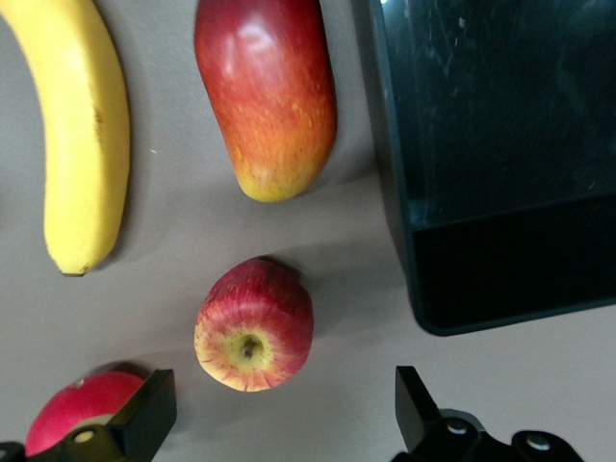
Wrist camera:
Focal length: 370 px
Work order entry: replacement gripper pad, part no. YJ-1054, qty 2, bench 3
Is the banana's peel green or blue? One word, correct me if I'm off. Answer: Yellow
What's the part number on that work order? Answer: Part no. YJ-1054
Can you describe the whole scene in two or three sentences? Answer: Several fruits lie on a plain grey surface: a yellow banana at upper left, a red and yellow mango-like fruit at the top, and a red apple near the middle. Another red round fruit at lower left is partly hidden by a black gripper jaw, and a second jaw shows at lower right. A dark, empty-looking tray takes up the upper right.
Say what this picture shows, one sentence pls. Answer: A gripper's view of a grey surface with a banana, a mango-like fruit, a red apple, another red round fruit partly behind a jaw, and a dark tray.
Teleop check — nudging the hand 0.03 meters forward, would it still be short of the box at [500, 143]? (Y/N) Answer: Y
